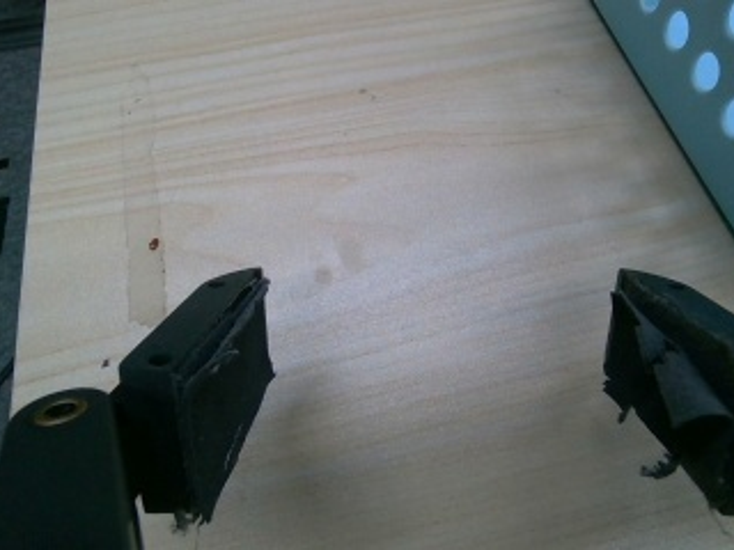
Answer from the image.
the surface at [81, 381] distance to camera (centimeters):
11.9
the surface at [196, 491] distance to camera (centimeters):
6.6
estimated depth of the surface at [512, 140] (centimeters):
14.1
estimated depth of the surface at [377, 260] (centimeters):
12.8
